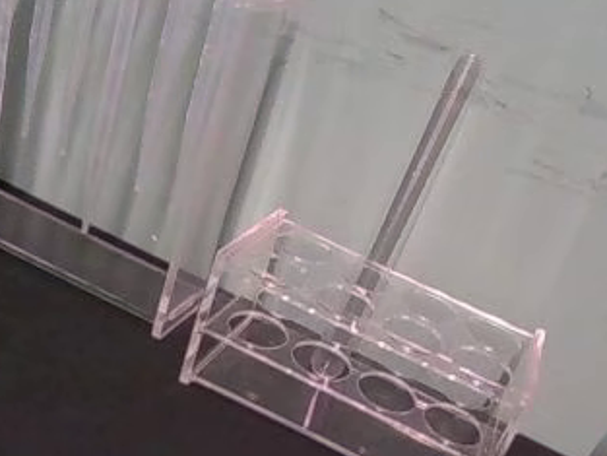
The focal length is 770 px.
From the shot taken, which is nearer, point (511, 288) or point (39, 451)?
point (39, 451)

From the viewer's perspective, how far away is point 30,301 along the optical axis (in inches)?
15.35

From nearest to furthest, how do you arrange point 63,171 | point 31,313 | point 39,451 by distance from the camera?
point 39,451 → point 31,313 → point 63,171

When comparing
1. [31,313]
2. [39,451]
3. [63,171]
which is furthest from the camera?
[63,171]

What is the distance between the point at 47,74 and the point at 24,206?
7.8 cm

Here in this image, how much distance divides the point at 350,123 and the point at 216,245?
0.11 metres

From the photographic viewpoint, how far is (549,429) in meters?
0.41

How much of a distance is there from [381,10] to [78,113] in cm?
18.9

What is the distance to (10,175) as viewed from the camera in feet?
1.60

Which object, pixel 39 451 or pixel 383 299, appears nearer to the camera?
pixel 39 451

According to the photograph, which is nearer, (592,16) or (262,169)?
(592,16)

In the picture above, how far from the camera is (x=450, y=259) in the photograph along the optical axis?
15.92 inches

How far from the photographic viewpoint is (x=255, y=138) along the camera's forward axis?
1.398 ft

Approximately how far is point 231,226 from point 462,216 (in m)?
0.13

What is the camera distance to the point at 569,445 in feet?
1.34

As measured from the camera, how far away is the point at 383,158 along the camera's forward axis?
40.2cm

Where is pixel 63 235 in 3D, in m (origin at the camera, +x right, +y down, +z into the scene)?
(-0.137, 0.005, 0.452)

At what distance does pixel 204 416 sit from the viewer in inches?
13.82

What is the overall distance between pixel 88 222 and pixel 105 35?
110mm

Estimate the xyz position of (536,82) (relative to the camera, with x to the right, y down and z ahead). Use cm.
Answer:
(11.1, -6.9, 36.2)

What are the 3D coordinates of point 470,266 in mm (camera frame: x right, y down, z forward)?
(89, 21, 401)

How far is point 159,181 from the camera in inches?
17.94

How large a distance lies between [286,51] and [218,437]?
0.20m
